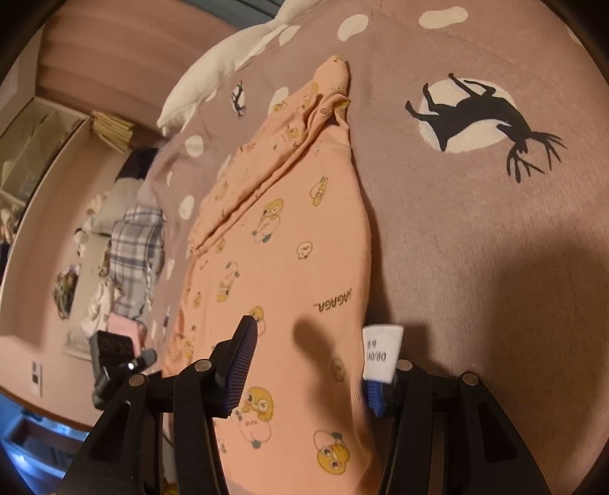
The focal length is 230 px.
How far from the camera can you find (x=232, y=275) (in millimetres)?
239

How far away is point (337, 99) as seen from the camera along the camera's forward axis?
0.599 ft

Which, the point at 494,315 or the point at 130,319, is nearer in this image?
the point at 494,315

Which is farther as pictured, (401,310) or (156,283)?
(156,283)

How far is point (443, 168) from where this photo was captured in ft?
0.317

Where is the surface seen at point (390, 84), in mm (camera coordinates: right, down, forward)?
(73, -150, 147)

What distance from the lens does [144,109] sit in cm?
108.9

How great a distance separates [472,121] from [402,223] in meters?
0.075

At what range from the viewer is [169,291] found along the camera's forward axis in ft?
1.753

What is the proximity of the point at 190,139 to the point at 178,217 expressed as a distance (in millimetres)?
234

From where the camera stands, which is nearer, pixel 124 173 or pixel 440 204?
pixel 440 204

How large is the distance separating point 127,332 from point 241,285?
84.5 centimetres

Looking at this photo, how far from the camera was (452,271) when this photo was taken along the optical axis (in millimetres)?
82

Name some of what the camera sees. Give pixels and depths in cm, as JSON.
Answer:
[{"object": "white size label", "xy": [381, 354], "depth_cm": 7.9}, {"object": "plaid garment", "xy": [133, 251], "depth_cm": 85.5}, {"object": "white pillow", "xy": [212, 72], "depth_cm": 50.6}, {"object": "bedspread", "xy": [476, 229], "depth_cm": 7.8}]

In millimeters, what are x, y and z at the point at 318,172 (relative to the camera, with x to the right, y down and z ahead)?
(11, -70, 175)

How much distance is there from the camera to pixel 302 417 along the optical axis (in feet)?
0.363

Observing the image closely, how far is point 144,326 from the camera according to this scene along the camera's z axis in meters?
0.705

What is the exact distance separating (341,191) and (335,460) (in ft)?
0.512
